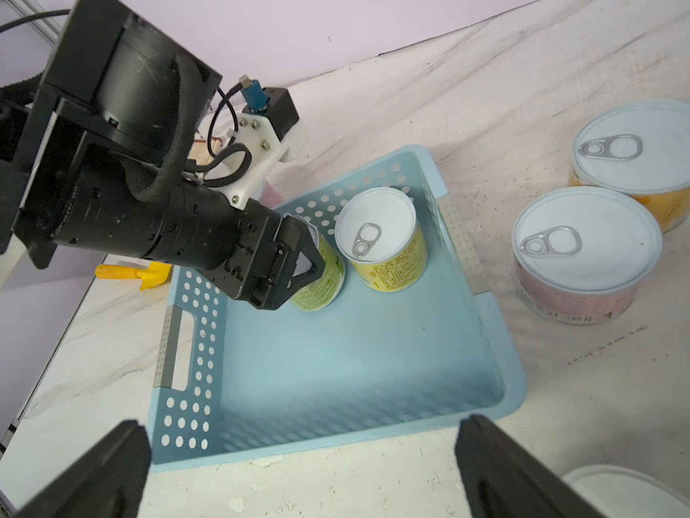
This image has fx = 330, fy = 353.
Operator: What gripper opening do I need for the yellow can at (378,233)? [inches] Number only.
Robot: 2.8
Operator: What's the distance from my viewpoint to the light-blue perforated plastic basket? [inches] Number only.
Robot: 11.9
